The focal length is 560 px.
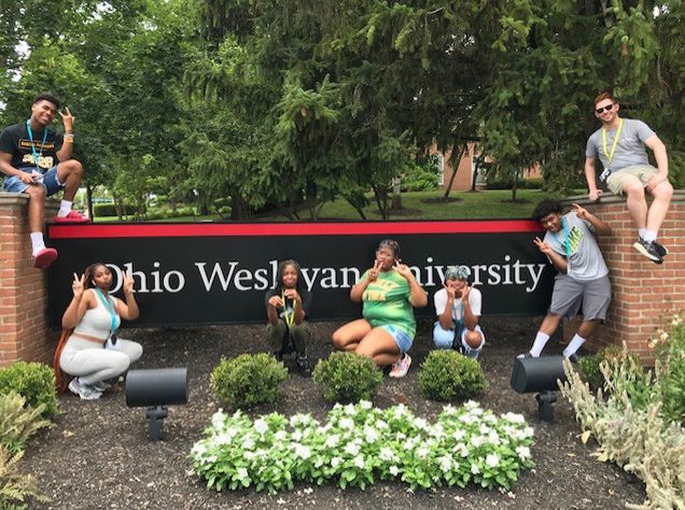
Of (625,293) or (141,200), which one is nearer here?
(625,293)

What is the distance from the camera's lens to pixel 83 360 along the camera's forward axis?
4.66 metres

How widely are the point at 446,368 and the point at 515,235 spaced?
2.23 meters

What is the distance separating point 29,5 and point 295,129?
8.79 meters

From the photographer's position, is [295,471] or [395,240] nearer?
[295,471]

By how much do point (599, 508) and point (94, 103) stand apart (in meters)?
10.9

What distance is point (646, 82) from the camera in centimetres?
580

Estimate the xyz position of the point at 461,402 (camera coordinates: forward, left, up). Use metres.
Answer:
(4.52, -0.97, -1.20)

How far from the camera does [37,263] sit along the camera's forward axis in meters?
4.82

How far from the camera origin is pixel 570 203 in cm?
616

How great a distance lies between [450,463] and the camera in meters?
3.22

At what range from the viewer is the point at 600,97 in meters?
5.27

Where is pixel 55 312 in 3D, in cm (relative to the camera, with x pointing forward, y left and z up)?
(548, 283, -57)

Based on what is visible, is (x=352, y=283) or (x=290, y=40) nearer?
(x=352, y=283)

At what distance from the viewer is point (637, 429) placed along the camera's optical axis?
11.0 feet

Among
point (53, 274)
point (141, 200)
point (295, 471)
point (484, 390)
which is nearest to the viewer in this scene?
point (295, 471)

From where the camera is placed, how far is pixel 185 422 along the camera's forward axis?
416cm

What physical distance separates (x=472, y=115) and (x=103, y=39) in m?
9.84

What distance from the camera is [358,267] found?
5895 millimetres

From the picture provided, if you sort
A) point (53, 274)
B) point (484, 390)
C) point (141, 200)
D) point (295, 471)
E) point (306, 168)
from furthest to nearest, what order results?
point (141, 200) → point (306, 168) → point (53, 274) → point (484, 390) → point (295, 471)

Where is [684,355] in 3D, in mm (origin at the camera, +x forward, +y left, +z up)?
(3863, -2371, -698)

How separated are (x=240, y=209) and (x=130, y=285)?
807 centimetres

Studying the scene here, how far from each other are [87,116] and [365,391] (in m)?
9.17
